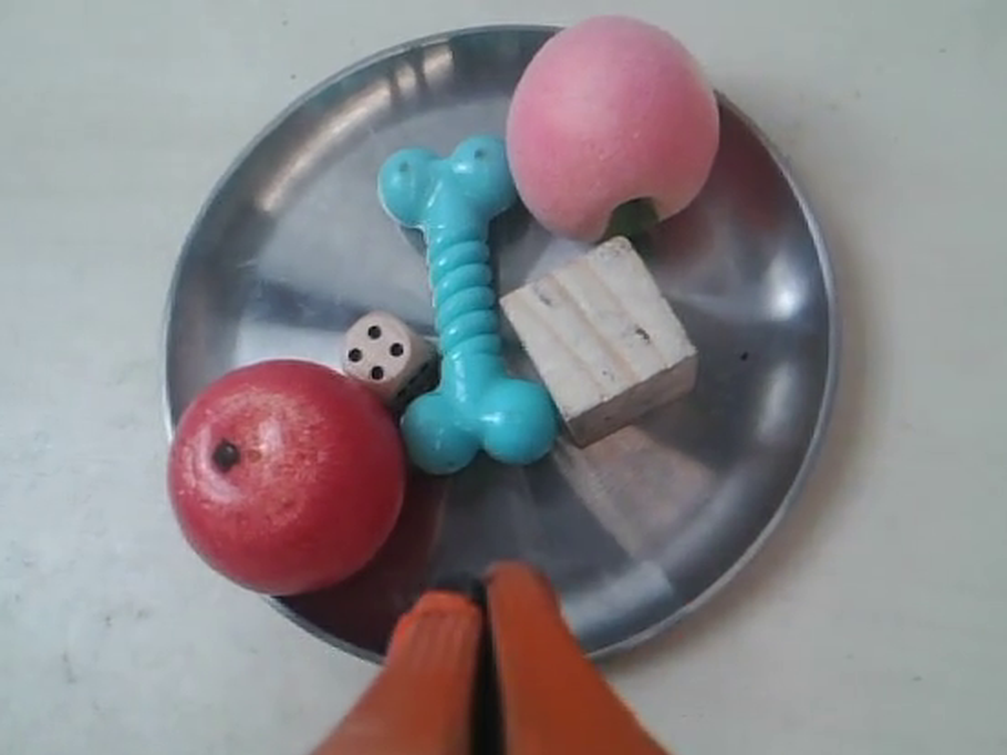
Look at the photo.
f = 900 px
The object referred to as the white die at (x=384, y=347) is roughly 3.7 cm long.
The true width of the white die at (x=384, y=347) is 2.6 cm.
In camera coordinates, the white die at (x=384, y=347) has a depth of 33.1 cm.
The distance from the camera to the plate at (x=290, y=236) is 38.6 cm.
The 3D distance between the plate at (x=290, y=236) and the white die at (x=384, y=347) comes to 8.8 cm.
